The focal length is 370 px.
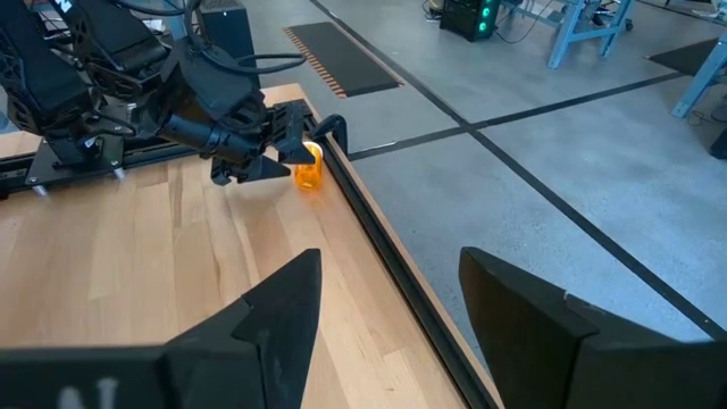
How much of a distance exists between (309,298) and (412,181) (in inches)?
68.97

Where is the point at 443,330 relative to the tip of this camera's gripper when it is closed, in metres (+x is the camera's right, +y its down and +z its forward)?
(0.075, 0.113, 0.271)

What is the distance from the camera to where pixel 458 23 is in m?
3.339

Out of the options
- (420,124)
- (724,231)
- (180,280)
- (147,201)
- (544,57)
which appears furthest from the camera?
(544,57)

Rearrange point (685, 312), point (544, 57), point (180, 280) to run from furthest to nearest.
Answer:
point (544, 57) → point (685, 312) → point (180, 280)

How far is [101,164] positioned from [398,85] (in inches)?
90.05

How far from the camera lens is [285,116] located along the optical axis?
1.457 feet

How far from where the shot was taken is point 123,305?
16.24 inches

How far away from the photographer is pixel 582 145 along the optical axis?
2022 mm

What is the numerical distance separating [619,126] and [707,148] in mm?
420

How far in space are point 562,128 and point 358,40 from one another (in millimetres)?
1951

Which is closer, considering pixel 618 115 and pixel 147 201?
pixel 147 201

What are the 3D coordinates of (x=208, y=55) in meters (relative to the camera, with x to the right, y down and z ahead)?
(-0.159, -0.154, 0.382)

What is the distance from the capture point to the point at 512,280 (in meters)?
0.081

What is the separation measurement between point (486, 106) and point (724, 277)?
1466 millimetres

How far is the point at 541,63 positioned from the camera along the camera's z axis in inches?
114.48

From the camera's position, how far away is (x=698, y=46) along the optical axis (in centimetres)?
305.7

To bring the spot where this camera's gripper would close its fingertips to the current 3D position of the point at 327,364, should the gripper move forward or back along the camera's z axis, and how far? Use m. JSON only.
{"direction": "forward", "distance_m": 0.255}

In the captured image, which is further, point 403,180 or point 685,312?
point 403,180

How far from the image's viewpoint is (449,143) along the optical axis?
2072 mm

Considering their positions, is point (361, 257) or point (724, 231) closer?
point (361, 257)

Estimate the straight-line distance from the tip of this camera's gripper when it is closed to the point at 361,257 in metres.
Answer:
0.357

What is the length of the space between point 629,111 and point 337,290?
263.4 centimetres

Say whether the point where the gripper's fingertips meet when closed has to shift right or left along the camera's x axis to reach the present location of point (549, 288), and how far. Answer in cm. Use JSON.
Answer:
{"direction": "right", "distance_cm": 2.9}

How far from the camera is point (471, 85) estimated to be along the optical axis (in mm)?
2610

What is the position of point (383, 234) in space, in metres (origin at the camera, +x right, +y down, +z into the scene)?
(0.029, 0.041, 0.477)

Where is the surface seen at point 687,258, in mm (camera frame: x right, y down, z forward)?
(1274, 217, 1422)
